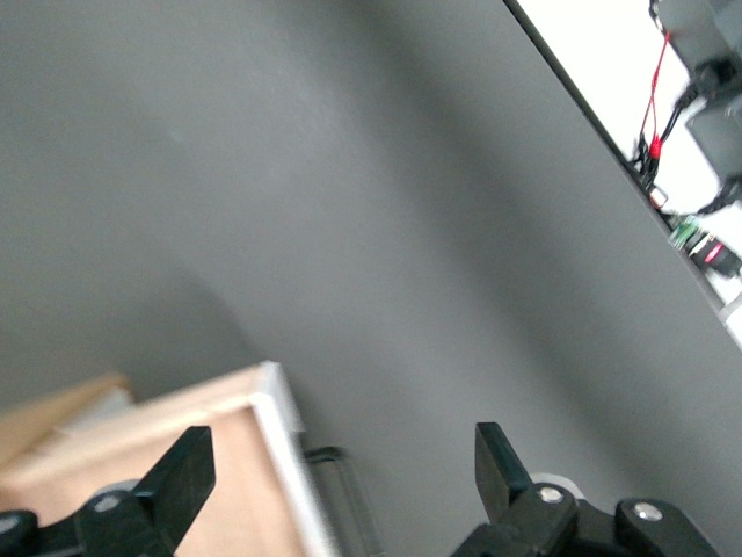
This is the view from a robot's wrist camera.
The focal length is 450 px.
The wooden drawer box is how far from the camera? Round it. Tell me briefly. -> Maybe 0.38 m.
